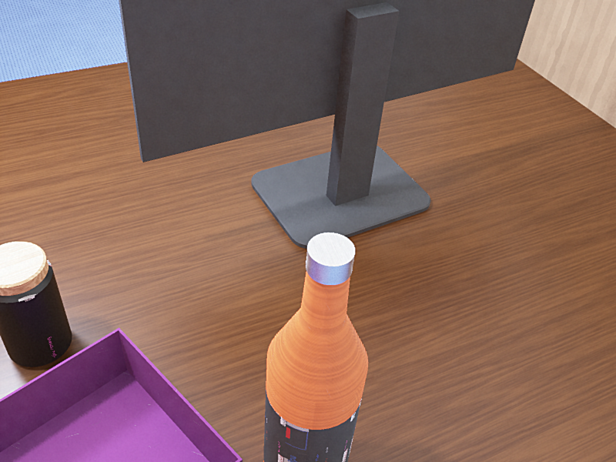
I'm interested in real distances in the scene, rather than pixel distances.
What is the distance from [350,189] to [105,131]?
403 millimetres

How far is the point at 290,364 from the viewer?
449mm

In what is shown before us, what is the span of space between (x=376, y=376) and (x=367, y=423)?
59mm

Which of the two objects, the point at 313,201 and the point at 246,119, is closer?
the point at 246,119

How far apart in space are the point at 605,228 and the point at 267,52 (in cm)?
53.9

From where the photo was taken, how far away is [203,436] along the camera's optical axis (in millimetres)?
581

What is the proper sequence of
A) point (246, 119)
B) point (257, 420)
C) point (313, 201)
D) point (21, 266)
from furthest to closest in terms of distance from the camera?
point (313, 201) → point (246, 119) → point (257, 420) → point (21, 266)

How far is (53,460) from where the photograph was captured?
0.597 metres

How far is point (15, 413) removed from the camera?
0.587 m

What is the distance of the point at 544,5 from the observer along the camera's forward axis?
3.830ft

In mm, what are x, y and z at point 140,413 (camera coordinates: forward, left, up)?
(639, 167, -182)

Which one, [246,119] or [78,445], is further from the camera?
[246,119]

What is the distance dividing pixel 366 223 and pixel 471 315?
0.187 metres

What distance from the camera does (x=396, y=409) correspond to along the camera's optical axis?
26.14 inches

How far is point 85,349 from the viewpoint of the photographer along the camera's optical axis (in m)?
0.610

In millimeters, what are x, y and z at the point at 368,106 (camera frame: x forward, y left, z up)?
(791, -75, 154)

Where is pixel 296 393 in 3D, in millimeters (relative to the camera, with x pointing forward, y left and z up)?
(451, 8, -115)

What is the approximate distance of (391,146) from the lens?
1.012 meters

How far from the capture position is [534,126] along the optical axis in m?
1.082

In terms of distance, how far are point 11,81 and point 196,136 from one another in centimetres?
53.8

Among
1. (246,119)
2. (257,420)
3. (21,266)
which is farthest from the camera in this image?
(246,119)

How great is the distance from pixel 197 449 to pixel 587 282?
0.527 metres
